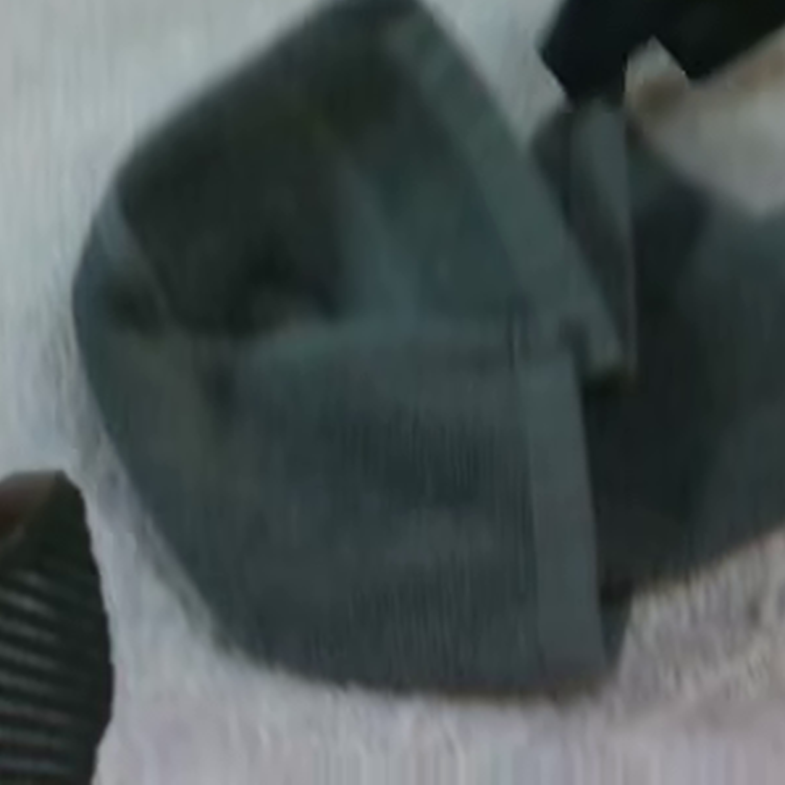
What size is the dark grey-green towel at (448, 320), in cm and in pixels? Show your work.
Physical span ≈ 18.4 cm
Endpoints: (258, 56), (639, 584)
Span in the image = √((639 − 258)² + (584 − 56)²) = 651 px
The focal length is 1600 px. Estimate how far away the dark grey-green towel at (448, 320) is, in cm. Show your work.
Depth = focal length × physical span / span in the image = 1600 × 18.4 / 651 = 45.2 cm
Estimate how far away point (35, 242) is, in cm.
46.4
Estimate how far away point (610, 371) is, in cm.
43.5
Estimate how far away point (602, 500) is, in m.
0.425
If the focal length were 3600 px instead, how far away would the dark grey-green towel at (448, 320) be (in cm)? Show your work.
Depth = focal length × physical span / span in the image = 3600 × 18.4 / 651 = 101.8 cm
